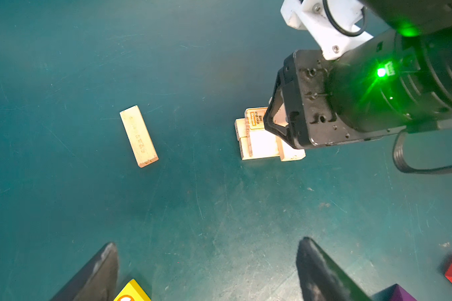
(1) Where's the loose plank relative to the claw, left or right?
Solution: left
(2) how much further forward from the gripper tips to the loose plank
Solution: about 0.192 m
